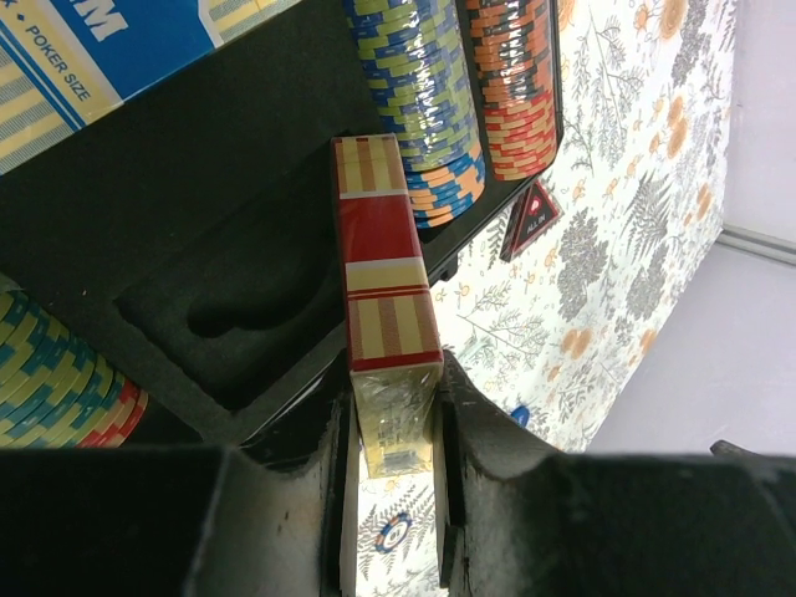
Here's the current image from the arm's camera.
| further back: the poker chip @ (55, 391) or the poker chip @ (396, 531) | poker chip @ (396, 531) |
